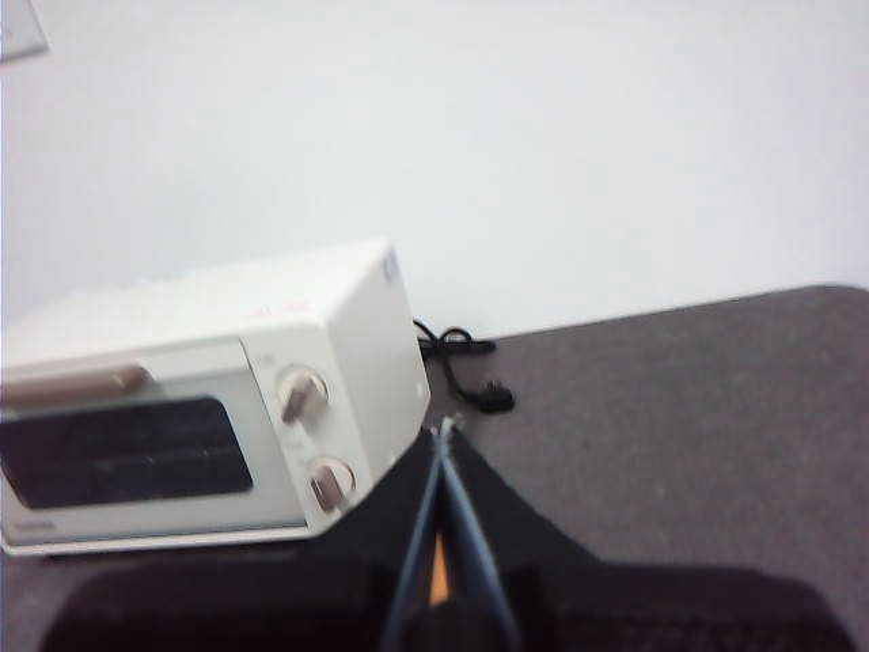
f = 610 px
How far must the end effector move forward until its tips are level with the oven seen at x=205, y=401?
Roughly 28.2 centimeters.
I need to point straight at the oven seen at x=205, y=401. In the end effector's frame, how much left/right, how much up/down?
Left by 17.4 centimeters and down by 14.2 centimeters.
